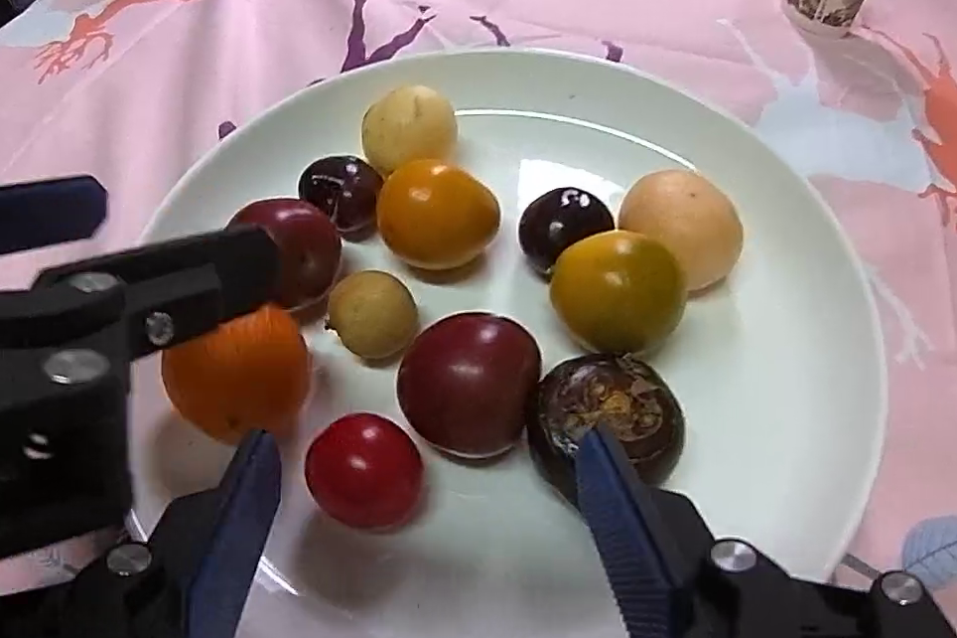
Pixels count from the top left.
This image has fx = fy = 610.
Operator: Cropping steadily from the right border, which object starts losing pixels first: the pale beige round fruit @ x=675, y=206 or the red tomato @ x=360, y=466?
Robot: The pale beige round fruit.
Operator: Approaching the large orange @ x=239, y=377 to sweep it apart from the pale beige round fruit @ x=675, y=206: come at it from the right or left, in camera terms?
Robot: Right.
